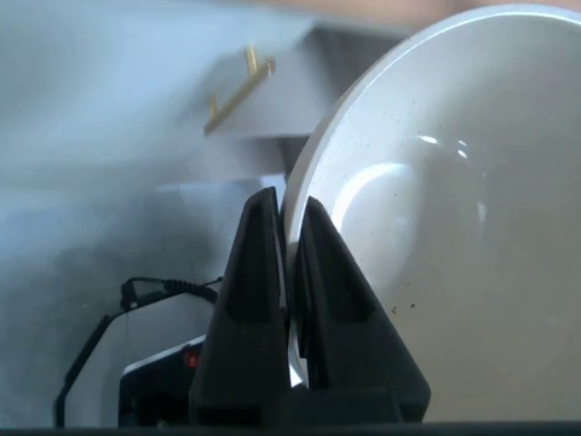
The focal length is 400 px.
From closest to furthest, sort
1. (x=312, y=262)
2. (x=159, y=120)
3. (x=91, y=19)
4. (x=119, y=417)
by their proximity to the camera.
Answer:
(x=312, y=262) → (x=91, y=19) → (x=159, y=120) → (x=119, y=417)

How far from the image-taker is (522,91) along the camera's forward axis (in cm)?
14.6

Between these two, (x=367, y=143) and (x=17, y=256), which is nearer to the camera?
(x=367, y=143)

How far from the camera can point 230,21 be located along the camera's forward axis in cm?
27.6

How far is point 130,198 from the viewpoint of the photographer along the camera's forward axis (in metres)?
0.900

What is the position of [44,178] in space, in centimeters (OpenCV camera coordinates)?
(-36.9, -5.9, 55.7)

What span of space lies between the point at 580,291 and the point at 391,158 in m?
0.090

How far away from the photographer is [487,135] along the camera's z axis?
0.162m

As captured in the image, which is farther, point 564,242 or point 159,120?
point 159,120

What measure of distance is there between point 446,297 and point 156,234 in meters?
0.851

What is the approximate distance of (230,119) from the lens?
0.479 metres

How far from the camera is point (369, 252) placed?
167mm

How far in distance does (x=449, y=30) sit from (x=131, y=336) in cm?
66.8

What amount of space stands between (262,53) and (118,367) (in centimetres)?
55.0

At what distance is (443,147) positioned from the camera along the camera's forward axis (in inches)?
6.53

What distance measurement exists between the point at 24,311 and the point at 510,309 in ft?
2.922

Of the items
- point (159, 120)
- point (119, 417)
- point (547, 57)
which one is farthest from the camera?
point (119, 417)

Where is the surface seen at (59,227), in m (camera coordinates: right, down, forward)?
(-0.499, 0.019, 0.809)

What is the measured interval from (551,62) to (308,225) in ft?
0.326

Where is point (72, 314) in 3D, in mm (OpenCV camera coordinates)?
(-478, 211, 817)

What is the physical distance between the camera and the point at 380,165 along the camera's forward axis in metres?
0.162

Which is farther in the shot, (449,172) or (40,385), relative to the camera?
(40,385)

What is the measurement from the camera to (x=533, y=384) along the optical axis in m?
0.160
